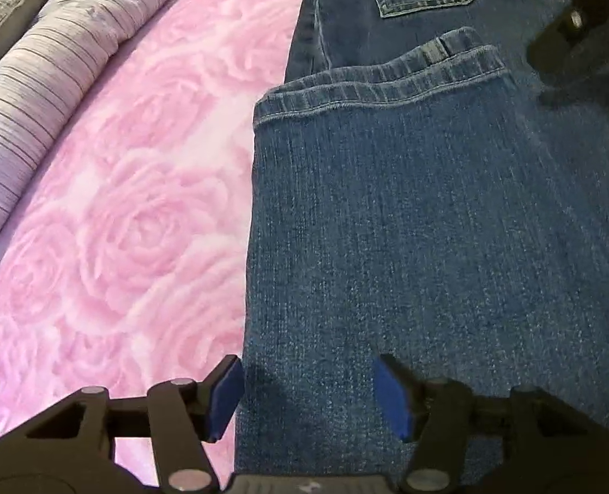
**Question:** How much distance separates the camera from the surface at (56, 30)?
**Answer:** 13.9 inches

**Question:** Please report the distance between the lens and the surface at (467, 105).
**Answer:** 7.3 inches

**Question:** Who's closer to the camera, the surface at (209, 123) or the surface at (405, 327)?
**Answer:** the surface at (405, 327)

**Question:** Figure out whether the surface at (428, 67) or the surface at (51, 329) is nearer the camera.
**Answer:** the surface at (428, 67)

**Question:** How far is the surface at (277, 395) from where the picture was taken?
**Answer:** 6.4 inches

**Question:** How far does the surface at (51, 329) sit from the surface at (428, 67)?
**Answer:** 12.3 inches

